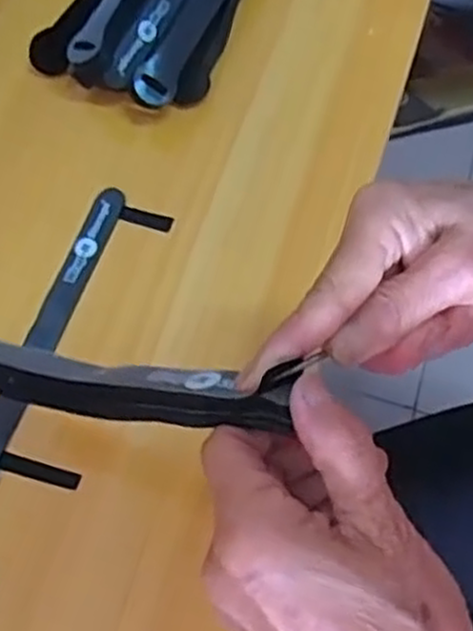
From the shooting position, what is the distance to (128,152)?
52.6 cm

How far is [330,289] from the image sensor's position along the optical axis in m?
0.256

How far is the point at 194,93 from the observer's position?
19.65 inches

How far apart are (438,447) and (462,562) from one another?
75 millimetres

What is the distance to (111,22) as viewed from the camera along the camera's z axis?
488 millimetres

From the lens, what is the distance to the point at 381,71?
0.519m

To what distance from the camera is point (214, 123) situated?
53.4 centimetres

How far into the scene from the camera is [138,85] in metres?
0.478

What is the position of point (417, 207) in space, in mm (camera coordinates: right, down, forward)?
(64, -38, 260)

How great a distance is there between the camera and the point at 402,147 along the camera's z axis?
1031 millimetres

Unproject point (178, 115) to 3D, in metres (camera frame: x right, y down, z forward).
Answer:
(-0.039, -0.140, 0.523)

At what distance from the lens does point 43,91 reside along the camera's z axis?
1.702 ft

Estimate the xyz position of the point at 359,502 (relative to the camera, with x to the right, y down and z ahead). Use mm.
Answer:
(37, 55, 229)
